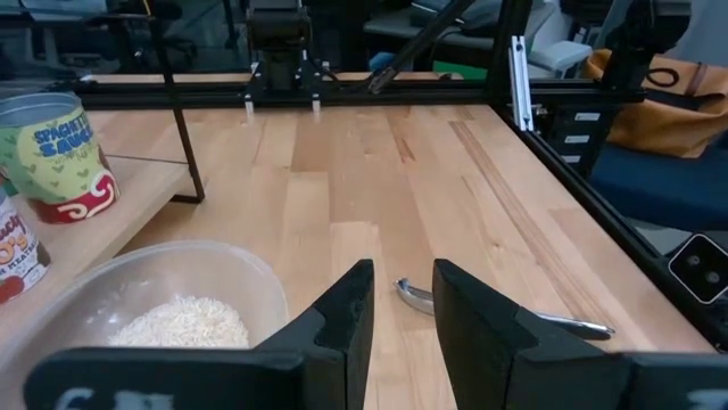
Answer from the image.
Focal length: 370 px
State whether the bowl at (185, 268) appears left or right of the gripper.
left
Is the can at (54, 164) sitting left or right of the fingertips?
left
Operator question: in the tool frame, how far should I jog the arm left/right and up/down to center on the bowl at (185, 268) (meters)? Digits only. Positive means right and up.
-0.146, -0.079
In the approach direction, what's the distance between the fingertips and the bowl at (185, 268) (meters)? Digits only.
0.145
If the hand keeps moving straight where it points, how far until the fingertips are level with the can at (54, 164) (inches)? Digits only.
6.3
